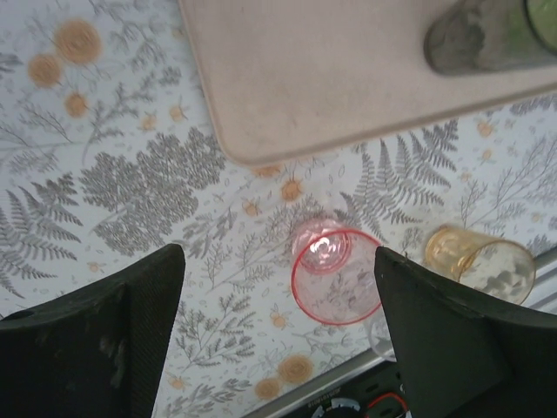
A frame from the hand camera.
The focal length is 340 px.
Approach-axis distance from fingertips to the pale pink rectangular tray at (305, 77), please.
22.5 centimeters.
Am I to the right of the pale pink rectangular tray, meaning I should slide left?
no
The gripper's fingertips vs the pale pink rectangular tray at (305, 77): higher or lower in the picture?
Lower.
